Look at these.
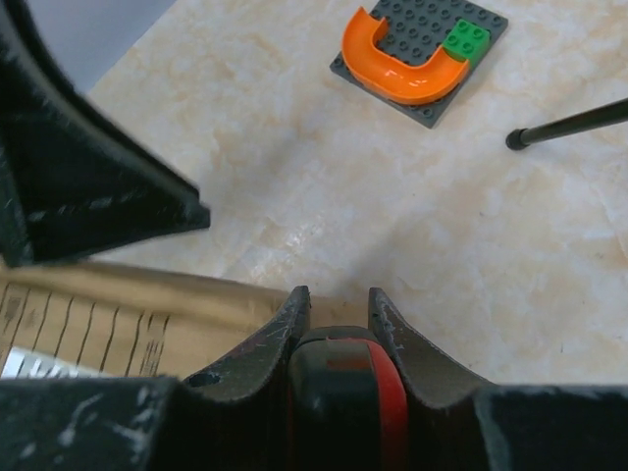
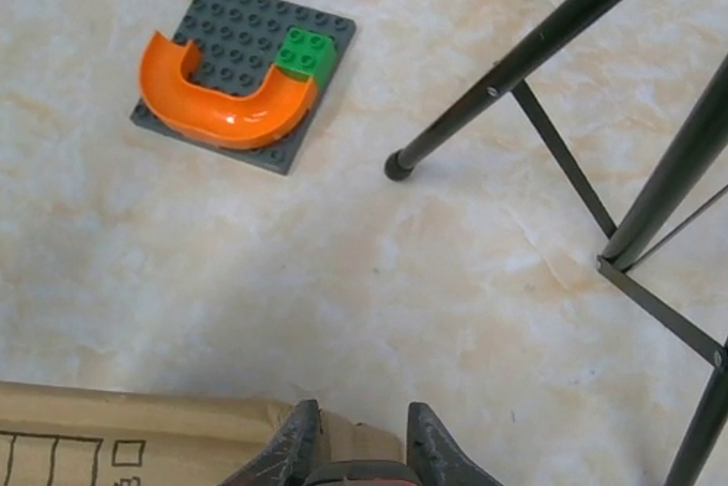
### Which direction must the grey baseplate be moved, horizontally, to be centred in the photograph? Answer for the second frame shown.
right

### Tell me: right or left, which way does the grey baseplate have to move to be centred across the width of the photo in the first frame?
left

